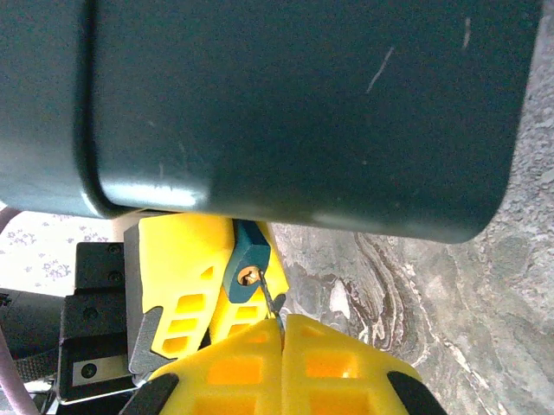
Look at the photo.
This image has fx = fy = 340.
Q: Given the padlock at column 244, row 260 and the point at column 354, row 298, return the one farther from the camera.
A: the point at column 354, row 298
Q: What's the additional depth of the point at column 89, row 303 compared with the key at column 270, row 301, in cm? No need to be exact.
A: around 4 cm
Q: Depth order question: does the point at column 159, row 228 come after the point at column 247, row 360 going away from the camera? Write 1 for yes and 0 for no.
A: 1
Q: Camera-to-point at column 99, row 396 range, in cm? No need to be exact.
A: around 14 cm
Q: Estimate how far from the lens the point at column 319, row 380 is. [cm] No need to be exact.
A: around 6 cm
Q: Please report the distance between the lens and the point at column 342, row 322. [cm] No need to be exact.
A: around 17 cm
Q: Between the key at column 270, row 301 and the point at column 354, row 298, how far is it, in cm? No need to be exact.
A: around 7 cm
